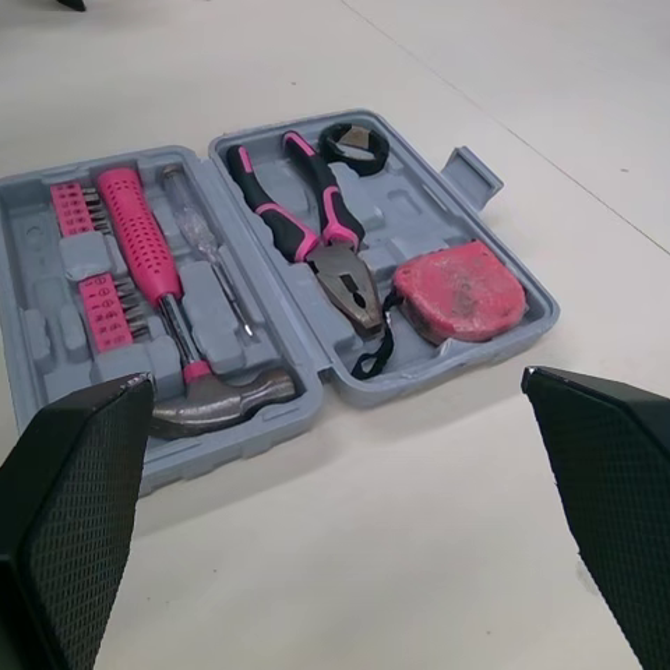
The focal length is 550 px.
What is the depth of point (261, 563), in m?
0.205
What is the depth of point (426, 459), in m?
0.233
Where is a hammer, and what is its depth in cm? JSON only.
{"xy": [215, 405], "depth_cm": 22.8}
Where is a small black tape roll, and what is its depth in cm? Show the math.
Pixel: (338, 136)
Edges: (321, 133), (385, 160)
Size in pixels = √((385 - 321)² + (160 - 133)²) = 69 px
Actual size ≈ 4.4 cm
Depth = focal length · actual size / size in pixels = 550 · 4.4 / 69 = 35.1 cm
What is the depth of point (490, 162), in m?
0.374
